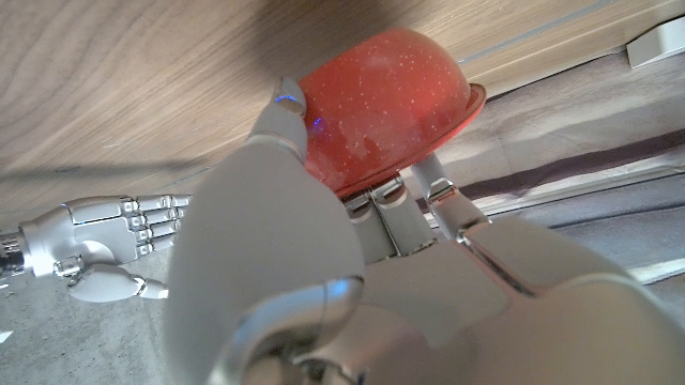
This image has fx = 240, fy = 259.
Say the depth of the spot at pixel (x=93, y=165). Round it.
Roughly 30 cm
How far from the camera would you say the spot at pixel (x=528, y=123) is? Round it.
Roughly 50 cm
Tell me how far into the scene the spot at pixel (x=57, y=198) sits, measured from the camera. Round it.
Roughly 39 cm
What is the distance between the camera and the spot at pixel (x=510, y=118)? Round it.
Roughly 51 cm
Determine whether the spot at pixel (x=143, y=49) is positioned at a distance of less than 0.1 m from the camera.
No
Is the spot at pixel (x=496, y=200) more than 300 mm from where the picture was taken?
Yes
